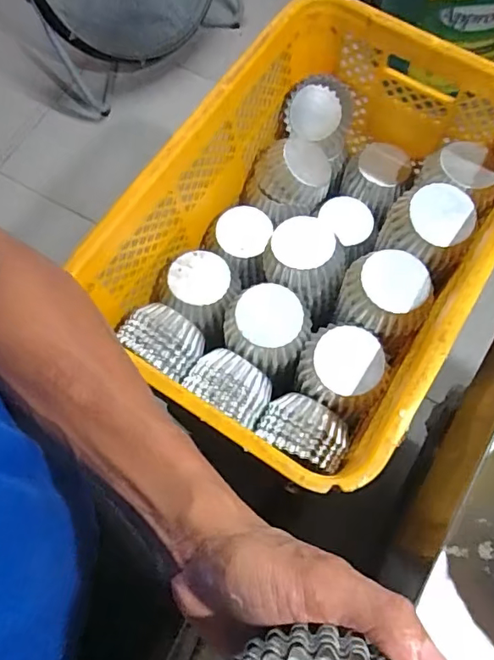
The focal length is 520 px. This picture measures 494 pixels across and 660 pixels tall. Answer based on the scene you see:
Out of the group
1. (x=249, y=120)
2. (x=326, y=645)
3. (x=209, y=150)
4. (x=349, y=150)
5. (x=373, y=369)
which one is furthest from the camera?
(x=349, y=150)

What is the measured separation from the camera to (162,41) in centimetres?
164.1

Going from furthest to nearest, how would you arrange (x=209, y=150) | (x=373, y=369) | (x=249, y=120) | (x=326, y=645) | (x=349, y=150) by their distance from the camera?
(x=349, y=150) > (x=249, y=120) > (x=209, y=150) > (x=373, y=369) > (x=326, y=645)

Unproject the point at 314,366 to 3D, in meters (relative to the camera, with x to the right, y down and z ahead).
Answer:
(0.073, 0.039, 0.555)

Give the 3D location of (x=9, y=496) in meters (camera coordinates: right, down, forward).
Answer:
(-0.132, 0.093, 0.297)

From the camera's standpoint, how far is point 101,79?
162.0 cm

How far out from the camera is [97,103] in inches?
63.66

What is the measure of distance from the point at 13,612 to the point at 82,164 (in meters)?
1.640

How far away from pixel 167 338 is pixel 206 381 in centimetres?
6.7

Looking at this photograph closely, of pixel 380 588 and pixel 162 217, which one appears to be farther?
pixel 162 217

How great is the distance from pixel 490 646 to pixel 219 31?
1891 mm

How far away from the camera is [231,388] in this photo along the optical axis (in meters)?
0.570

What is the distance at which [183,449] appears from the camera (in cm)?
28.0

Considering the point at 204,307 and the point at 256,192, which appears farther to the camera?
the point at 256,192

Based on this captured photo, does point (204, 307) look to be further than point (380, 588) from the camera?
Yes

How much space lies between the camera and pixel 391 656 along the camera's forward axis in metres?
0.199

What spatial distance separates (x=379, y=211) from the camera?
0.748 meters

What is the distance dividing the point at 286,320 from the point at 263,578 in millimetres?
375

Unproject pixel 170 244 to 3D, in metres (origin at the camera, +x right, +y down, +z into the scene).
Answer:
(-0.095, -0.107, 0.648)

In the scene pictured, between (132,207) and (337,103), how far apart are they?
1.258 feet

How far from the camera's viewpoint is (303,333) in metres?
0.588

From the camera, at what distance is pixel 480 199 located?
66.1cm

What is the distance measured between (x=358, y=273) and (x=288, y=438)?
0.196 metres
